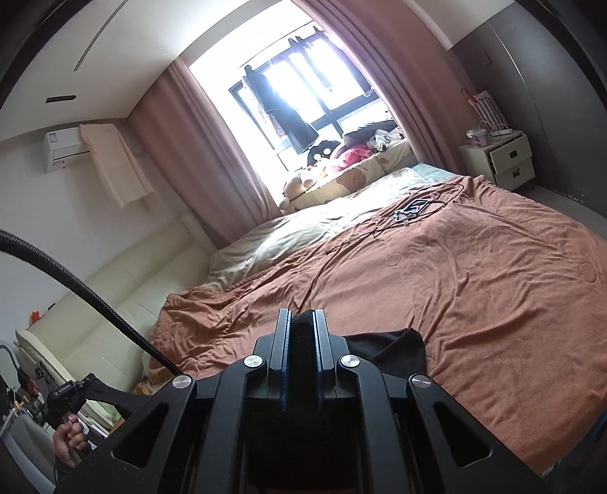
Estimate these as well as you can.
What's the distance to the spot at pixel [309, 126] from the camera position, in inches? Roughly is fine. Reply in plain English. The camera sees the spot at pixel [309, 126] at a depth of 77 inches.
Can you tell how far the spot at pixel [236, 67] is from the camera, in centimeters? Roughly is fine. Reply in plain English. The spot at pixel [236, 67] appears at a camera distance of 183 centimeters.
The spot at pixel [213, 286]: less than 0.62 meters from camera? no
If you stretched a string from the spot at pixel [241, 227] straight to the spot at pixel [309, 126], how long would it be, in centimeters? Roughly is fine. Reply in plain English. In the real scene, the spot at pixel [241, 227] and the spot at pixel [309, 126] are separated by 109 centimeters, point to point.
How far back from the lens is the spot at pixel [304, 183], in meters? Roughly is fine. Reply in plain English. From the viewpoint of this photo, the spot at pixel [304, 183] is 1.88 meters away.
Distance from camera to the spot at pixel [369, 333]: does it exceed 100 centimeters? no
